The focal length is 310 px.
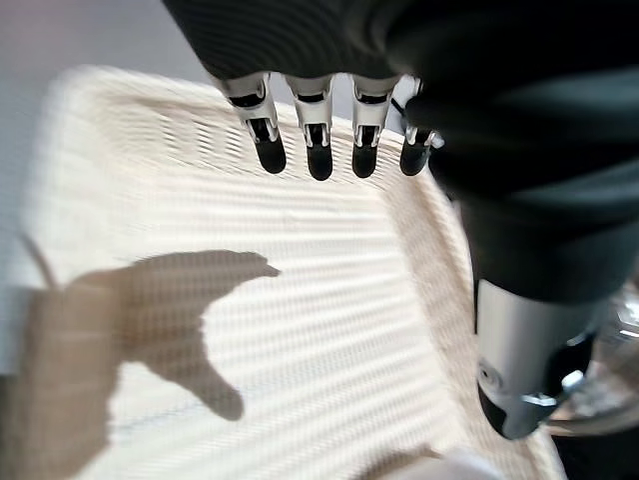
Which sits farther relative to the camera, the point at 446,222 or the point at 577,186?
the point at 446,222

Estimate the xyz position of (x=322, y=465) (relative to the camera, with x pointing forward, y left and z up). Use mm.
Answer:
(230, 3, -152)

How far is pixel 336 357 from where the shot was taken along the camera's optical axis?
26.4cm

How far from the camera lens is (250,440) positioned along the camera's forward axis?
0.702 feet

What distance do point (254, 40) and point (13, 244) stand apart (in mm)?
217

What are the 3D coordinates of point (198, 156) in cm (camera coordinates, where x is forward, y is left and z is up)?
(25.8, 10.5, 8.3)

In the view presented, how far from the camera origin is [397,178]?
347 mm

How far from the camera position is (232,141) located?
0.843 ft

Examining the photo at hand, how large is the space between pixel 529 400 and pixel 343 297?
0.686 feet

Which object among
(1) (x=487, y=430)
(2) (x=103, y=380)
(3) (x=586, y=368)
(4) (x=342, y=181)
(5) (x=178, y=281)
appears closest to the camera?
(3) (x=586, y=368)

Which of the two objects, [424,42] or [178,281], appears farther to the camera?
[178,281]

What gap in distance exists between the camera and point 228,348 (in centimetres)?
22.7

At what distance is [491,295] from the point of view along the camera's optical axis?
0.236 feet

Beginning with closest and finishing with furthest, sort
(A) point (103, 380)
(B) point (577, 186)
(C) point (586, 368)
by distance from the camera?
(B) point (577, 186) < (C) point (586, 368) < (A) point (103, 380)

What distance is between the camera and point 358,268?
30.8 centimetres

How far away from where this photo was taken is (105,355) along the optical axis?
19.4 cm

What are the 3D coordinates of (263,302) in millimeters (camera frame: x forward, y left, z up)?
(251, 51, -36)

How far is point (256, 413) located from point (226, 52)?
0.715ft

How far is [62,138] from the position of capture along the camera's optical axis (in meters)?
0.178

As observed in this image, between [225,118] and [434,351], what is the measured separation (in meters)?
0.283

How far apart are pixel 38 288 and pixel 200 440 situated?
128 mm

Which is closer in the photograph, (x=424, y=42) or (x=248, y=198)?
(x=424, y=42)

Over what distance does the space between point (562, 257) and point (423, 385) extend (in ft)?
0.883
